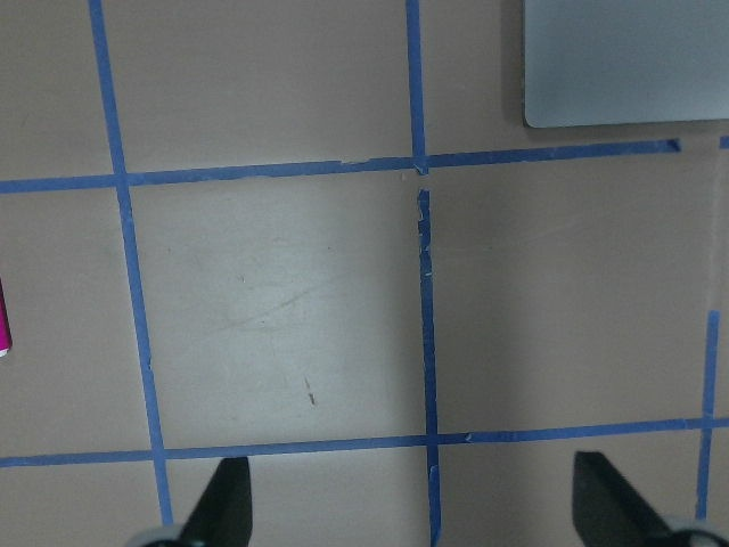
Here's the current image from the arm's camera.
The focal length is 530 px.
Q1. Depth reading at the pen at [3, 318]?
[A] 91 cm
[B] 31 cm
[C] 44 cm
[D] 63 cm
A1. C

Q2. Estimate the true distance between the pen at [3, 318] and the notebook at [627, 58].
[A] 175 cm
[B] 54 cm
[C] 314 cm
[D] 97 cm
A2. B

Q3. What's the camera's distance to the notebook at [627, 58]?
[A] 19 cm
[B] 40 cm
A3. B

